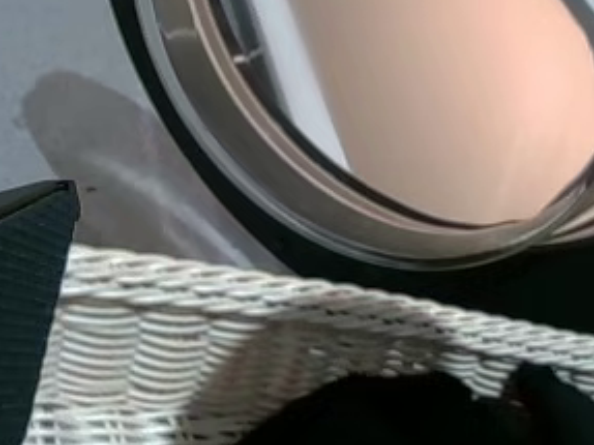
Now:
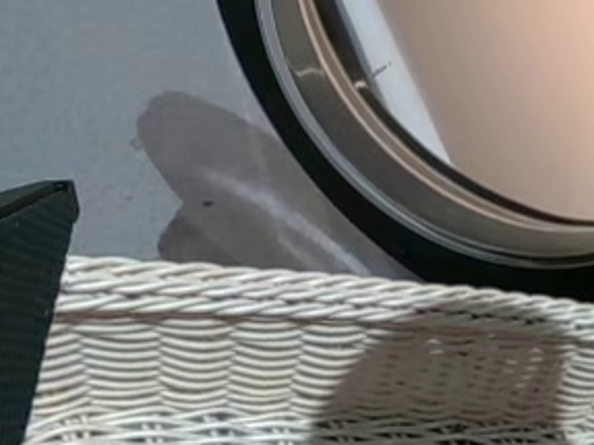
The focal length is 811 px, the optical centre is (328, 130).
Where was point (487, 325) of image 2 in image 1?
[342, 323]
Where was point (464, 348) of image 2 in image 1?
[318, 346]
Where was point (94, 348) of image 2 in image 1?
out of view
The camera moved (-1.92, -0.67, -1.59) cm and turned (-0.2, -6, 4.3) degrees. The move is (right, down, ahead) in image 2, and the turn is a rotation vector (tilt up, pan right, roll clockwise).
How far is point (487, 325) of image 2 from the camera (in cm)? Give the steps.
Match in image 1: (342, 323)
Lens distortion: small
Corrected for the turn = (342, 323) rotated by (0.2, 6, -4.3) degrees = (442, 317)
Shift in x = 442 - 487 = -45 px
Pixels from centre = 442 - 328 = 114 px
Depth = (focal length × move right - pixels from centre × move ahead) / shift = (811 × (-1.92) - 114 × (-1.59)) / (-45) = (-1557.12 - (-181.26)) / (-45) = -1375.86 / (-45) = 30.6 cm
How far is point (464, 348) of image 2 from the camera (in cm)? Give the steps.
Match in image 1: (318, 346)
Lens distortion: small
Corrected for the turn = (318, 346) rotated by (0.2, 6, -4.3) degrees = (419, 341)
Shift in x = 419 - 464 = -45 px
Pixels from centre = 419 - 328 = 91 px
Depth = (focal length × move right - pixels from centre × move ahead) / shift = (811 × (-1.92) - 91 × (-1.59)) / (-45) = (-1557.12 - (-144.69)) / (-45) = -1412.43 / (-45) = 31.4 cm
